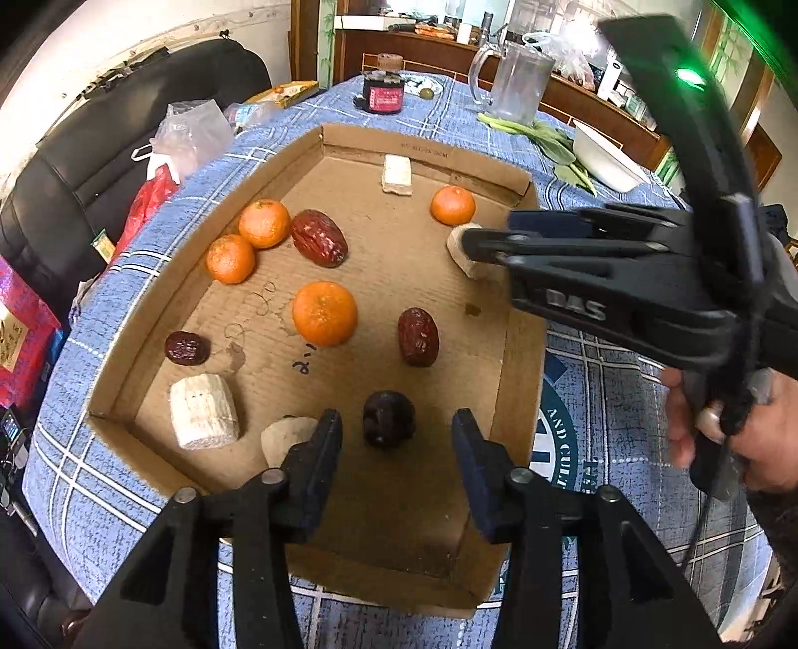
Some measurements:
versus the cardboard tray located at (397, 539), is the white bowl located at (602, 159) farther or closer in camera depth? -> Farther
In the wrist camera image, does the white bowl located at (602, 159) need to be moved right or left to be at the cardboard tray located at (397, 539)? -> Left
Which way across the photo must the dark round fruit located at (389, 413) be dragged so that it reaches the white bowl located at (602, 159)? Answer right or left. -> Right
Is a finger opening of 5.5 cm too small for the dark round fruit located at (389, 413)? -> No
Does sliding the dark round fruit located at (389, 413) across to the white bowl located at (602, 159) bring it closer to the camera or take it farther from the camera? -> Farther
As seen in the frame, should the cardboard tray located at (397, 539) be carried up or down to reach the white bowl located at (602, 159)? -> Up
With the white bowl located at (602, 159) as the fixed target, is the dark round fruit located at (389, 413) moved down or up in the image? -> Up
